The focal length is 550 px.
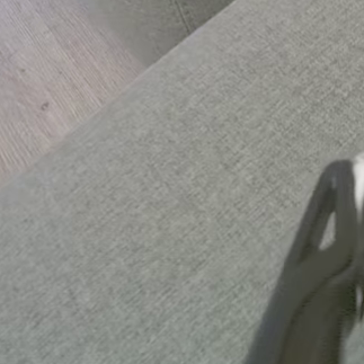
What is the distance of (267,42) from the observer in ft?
0.585

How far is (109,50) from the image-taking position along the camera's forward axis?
2.427ft

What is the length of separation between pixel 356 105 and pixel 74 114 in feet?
1.972

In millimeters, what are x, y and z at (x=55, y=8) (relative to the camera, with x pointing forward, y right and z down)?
(812, -166, -237)

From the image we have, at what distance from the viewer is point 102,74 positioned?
73.3 cm

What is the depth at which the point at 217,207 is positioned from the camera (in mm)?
158

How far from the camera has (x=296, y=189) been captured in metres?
0.147

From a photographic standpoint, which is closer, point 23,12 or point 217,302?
point 217,302

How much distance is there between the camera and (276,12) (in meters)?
0.184

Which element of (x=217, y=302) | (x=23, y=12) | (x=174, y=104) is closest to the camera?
(x=217, y=302)

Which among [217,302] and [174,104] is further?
[174,104]

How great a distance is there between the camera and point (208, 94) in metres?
0.181

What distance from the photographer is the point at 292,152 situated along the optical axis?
0.153 meters

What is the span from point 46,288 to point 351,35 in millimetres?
116

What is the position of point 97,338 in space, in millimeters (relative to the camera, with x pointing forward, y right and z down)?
(160, -20, 40)

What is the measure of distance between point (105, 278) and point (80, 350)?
0.063ft

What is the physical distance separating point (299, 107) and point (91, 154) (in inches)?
2.88

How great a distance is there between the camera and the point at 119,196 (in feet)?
0.590

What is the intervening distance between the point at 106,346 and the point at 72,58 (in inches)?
25.50

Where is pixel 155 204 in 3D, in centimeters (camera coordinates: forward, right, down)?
(17.1, -0.7, 0.6)

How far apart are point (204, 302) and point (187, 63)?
8.5 centimetres

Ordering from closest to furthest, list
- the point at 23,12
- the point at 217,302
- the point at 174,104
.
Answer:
1. the point at 217,302
2. the point at 174,104
3. the point at 23,12
